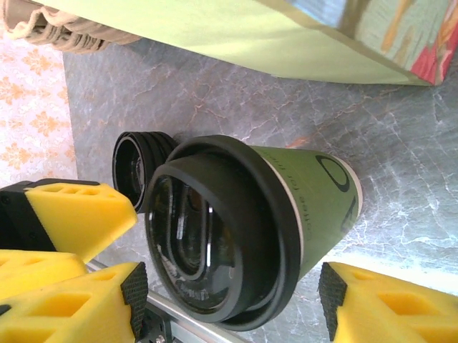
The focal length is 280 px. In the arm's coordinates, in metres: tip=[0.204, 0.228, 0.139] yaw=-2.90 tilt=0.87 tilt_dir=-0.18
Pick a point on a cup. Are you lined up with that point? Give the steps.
Cup: at (243, 229)
Spot straight below the gripper: (249, 266)
Error right in the image ≈ -0.002 m
Error up in the image ≈ 0.013 m
Image right, in the arm's axes = (cos(yaw), sin(yaw)) = (cos(-2.90), sin(-2.90)) = (-0.971, -0.239)
Image up, in the arm's axes = (-sin(yaw), cos(yaw)) = (0.239, -0.971)
Move = error right × image right + error up × image up = -0.002 × (-0.971, -0.239) + 0.013 × (0.239, -0.971) = (0.005, -0.012) m
Goal = tip + move = (0.204, 0.228) + (0.005, -0.012) = (0.209, 0.216) m
Length of the move = √(0.005² + (-0.012)²) = 0.013 m
Lined up (within 0.02 m)? 0.013 < 0.02, so yes
